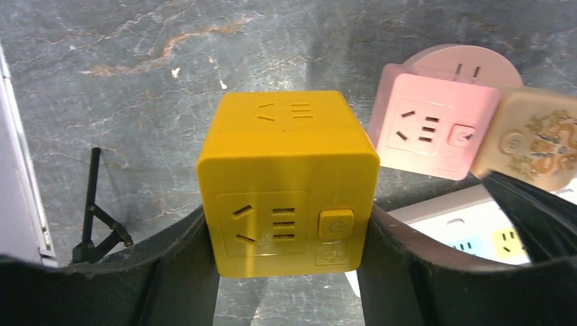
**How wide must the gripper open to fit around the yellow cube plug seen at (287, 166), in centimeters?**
5.8

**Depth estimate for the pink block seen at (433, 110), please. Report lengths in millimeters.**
171

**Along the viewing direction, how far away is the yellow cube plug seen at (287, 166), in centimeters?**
9.3

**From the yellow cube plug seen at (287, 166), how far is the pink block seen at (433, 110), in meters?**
0.119

